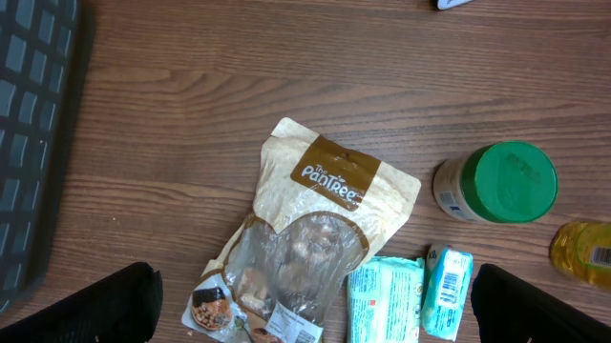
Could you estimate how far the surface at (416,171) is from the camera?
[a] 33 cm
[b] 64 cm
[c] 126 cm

a

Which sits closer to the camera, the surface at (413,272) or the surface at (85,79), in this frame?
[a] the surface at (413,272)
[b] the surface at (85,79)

a

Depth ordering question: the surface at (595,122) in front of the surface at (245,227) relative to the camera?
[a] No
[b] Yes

a

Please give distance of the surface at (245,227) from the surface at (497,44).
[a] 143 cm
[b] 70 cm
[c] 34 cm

c

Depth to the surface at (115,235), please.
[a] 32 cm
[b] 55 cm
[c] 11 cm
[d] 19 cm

a

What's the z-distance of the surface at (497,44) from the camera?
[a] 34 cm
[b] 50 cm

a

